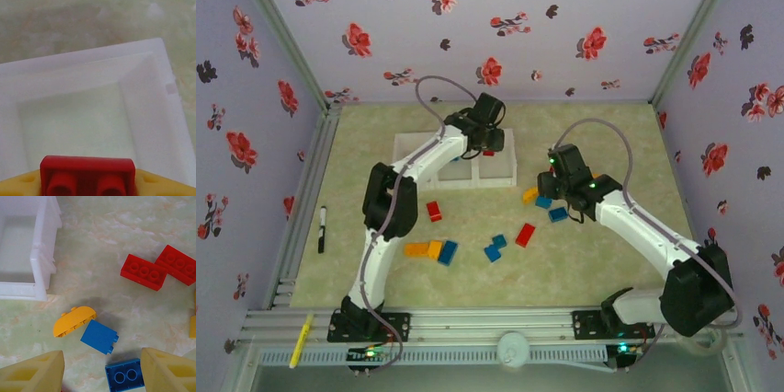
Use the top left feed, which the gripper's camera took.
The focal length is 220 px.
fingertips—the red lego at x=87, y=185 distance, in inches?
That's about 0.9 in.
